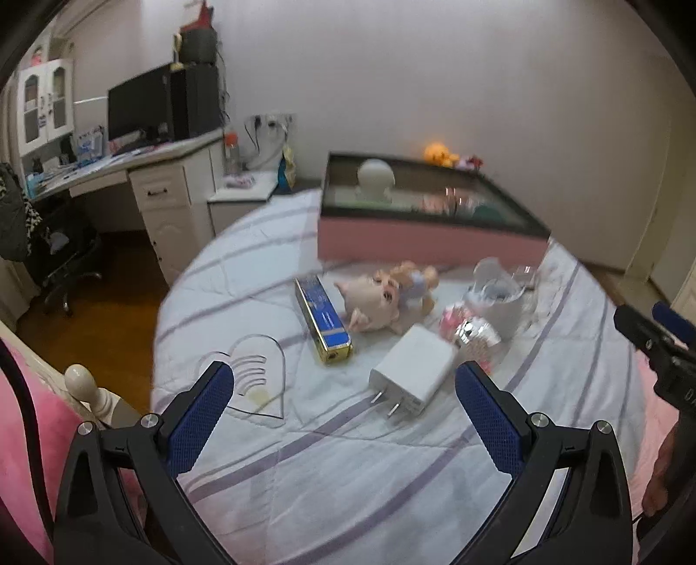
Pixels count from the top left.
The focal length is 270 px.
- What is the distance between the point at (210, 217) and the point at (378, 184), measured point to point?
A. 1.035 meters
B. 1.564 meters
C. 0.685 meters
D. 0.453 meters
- A
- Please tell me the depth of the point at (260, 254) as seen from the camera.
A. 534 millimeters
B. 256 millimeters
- B
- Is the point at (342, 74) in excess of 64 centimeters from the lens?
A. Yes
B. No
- A
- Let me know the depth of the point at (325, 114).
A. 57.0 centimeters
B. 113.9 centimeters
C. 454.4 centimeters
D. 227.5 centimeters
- B
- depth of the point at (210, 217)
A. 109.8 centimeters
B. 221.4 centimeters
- A
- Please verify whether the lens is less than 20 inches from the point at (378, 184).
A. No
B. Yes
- B
